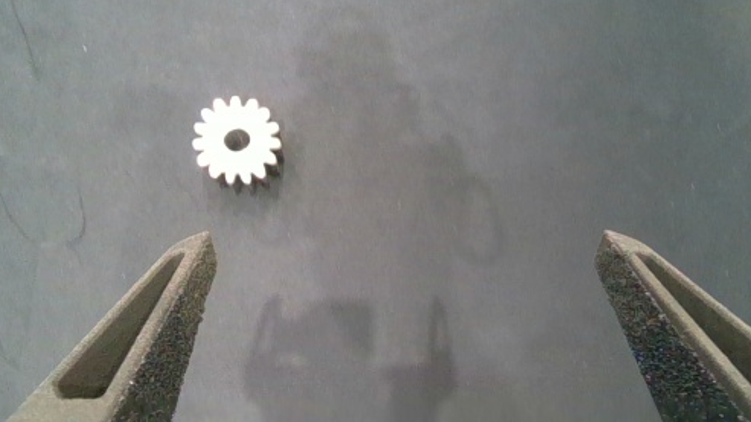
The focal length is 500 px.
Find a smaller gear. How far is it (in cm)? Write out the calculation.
Location: (236, 142)
Endpoints: (194, 140), (279, 140)
Size in the image = 279 - 194 = 85 px
True size ≈ 4.8 cm
Distance from the camera = focal length · true size / size in the image = 500 · 4.8 / 85 = 28.2 cm
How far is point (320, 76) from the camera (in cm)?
32.2
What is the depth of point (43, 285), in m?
0.300
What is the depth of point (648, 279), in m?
0.104
